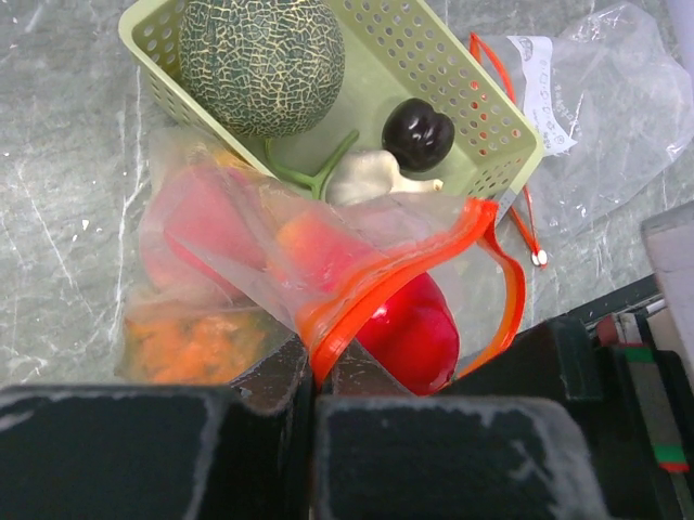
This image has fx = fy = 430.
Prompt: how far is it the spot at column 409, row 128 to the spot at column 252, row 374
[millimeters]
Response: About 323 mm

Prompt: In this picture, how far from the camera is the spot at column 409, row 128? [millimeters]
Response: About 369 mm

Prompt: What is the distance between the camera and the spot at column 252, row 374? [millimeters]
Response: About 87 mm

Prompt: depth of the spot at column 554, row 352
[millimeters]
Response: About 109 mm

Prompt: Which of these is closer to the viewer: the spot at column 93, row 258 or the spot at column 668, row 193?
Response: The spot at column 93, row 258

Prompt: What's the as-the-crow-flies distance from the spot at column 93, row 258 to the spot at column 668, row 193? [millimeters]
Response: About 684 mm

